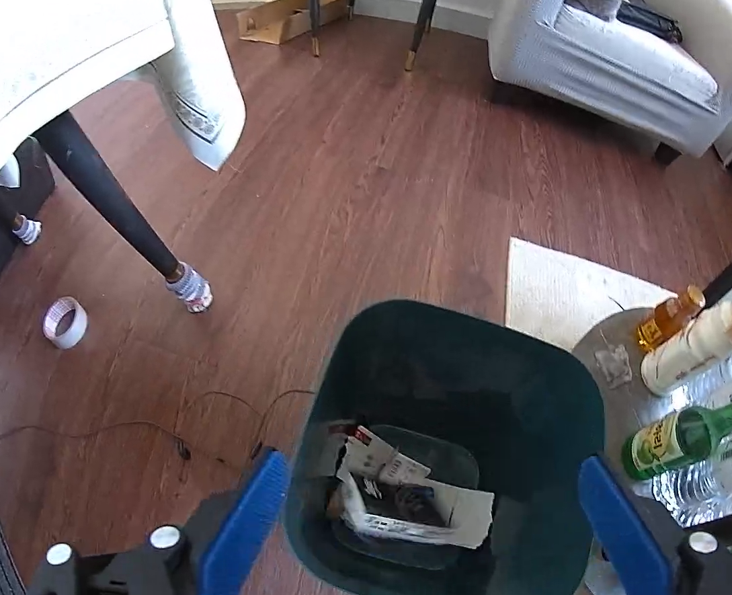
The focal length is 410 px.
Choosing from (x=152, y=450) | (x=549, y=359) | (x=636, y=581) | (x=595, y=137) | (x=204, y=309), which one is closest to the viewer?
(x=636, y=581)

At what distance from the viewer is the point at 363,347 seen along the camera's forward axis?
35.2 cm

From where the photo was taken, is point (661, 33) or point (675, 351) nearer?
point (675, 351)

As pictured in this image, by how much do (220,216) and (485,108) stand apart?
74.2 cm

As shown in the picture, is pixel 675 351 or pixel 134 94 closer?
pixel 675 351

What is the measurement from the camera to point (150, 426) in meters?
0.53

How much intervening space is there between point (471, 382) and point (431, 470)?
0.588 ft

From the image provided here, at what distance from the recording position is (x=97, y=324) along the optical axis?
61.4 cm

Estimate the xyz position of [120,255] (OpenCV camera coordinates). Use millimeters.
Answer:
(-474, -90, 690)

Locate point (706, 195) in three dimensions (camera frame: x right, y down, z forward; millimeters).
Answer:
(1061, -368, 963)

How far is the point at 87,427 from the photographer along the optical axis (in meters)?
0.52

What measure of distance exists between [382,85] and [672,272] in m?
0.89

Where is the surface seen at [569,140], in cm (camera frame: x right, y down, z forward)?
(53.9, -44.8, 98.1)

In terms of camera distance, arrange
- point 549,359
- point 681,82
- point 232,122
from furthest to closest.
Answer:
point 681,82 > point 232,122 > point 549,359

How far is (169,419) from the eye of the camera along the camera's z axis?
0.54 m

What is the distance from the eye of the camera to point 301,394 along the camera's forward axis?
0.57 meters

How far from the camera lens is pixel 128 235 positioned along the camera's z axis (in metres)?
0.45

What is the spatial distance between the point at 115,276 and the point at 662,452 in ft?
2.86

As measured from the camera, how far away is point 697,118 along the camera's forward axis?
767 millimetres

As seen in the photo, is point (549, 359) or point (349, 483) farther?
point (349, 483)

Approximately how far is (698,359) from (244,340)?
0.62 m

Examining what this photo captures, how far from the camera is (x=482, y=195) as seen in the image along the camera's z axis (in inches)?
32.06

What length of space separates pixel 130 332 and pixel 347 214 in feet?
1.43
